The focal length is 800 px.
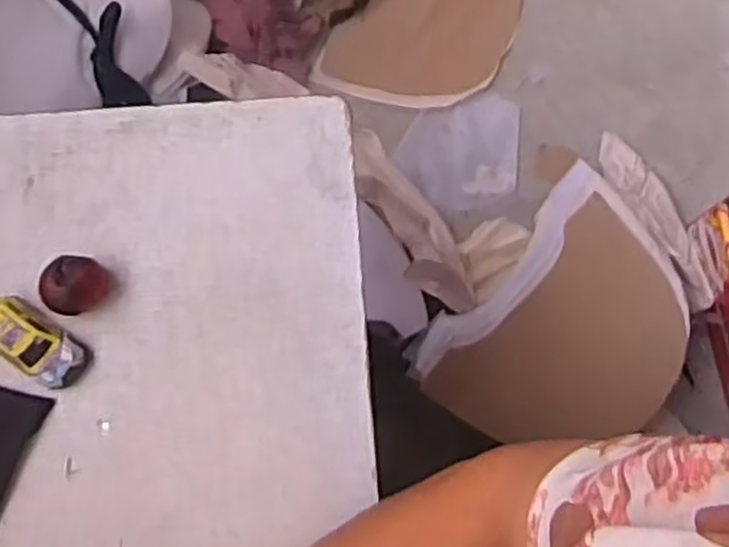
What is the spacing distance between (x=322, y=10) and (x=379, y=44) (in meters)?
0.081

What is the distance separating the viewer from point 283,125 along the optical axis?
531 mm

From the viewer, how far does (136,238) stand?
0.522 m

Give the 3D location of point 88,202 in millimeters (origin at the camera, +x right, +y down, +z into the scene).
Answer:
(-168, -46, 527)

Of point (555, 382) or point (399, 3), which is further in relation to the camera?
point (399, 3)

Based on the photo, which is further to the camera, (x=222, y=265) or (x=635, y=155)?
(x=635, y=155)

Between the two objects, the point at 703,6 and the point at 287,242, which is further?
the point at 703,6

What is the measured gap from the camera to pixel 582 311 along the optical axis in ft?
2.676

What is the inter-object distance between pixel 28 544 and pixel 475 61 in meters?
0.710

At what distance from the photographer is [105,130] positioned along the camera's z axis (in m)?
0.537

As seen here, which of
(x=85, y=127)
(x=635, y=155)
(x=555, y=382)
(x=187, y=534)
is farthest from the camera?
(x=635, y=155)

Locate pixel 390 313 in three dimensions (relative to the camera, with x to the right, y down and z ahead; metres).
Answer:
(0.030, 0.040, 0.846)

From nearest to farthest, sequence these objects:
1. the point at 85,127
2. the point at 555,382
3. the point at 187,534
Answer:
1. the point at 187,534
2. the point at 85,127
3. the point at 555,382

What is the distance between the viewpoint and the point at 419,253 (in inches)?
35.34

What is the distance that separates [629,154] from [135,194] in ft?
2.043

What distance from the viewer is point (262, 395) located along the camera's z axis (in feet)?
1.627

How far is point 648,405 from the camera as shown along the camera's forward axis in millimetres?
799

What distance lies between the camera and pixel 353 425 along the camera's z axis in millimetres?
493

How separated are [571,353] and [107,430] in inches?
18.55

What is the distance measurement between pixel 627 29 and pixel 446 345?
0.498m

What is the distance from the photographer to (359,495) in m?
0.484

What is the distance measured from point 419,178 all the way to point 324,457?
1.764 ft

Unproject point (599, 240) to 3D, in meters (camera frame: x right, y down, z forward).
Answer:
(0.252, -0.035, 0.832)
